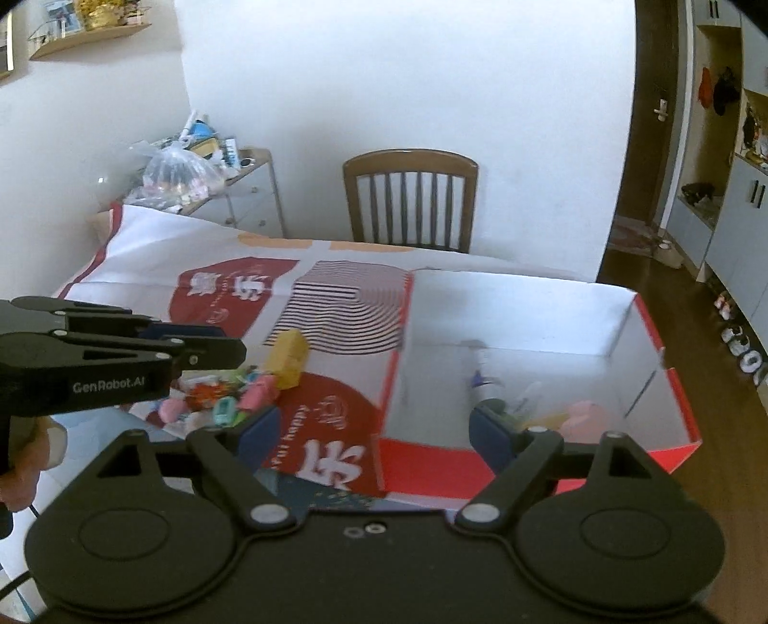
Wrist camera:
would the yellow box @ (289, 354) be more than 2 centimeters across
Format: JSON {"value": true}
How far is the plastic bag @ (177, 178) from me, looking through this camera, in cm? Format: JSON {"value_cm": 87.1}
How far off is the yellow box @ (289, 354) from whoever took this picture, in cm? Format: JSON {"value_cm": 41.2}
